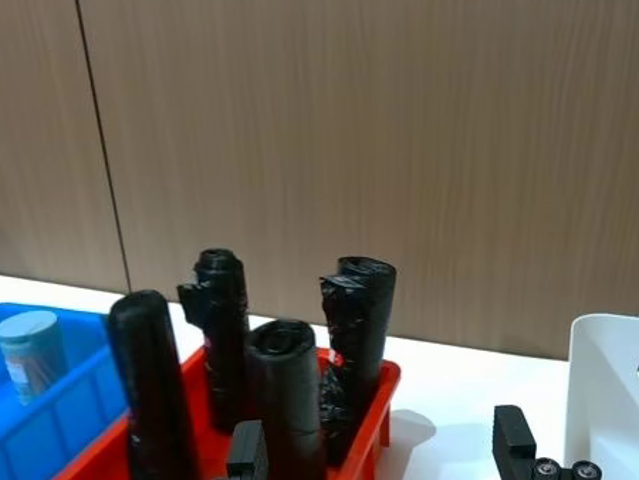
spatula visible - No
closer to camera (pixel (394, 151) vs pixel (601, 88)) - Pixel (601, 88)
